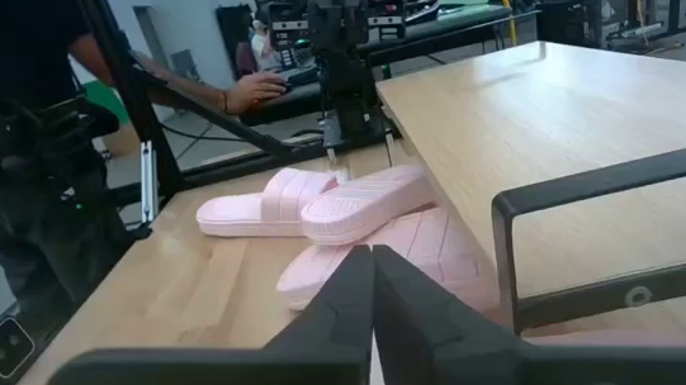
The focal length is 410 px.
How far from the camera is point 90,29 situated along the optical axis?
66.7 cm

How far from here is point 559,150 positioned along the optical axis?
200 mm

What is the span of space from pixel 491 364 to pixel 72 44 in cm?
87.9

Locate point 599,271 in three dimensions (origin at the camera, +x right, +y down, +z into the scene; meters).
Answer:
(0.076, 0.023, 0.122)

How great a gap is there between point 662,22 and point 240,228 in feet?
17.230

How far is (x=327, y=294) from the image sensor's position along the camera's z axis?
75 mm

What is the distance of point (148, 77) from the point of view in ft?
2.337

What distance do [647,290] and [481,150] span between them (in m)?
0.115

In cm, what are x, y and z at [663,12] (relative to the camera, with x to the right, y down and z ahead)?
(326.8, -184.1, 415.3)

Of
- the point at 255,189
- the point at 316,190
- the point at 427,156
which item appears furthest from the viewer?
the point at 255,189

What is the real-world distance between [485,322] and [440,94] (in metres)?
0.315

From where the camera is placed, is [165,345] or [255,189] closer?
[165,345]

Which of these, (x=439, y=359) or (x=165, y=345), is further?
(x=165, y=345)

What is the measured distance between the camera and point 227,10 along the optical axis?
516.4 centimetres

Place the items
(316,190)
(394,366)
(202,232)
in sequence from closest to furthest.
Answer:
(394,366), (316,190), (202,232)

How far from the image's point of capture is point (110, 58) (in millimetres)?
682

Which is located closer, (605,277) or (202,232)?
(605,277)

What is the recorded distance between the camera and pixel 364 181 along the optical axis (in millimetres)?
414

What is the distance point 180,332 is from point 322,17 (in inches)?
15.69

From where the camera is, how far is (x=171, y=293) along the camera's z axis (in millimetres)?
456

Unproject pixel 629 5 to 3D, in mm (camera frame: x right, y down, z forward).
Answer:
(2954, -1928, 4196)

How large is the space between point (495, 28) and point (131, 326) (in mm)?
985

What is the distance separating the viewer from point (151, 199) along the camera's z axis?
0.705m
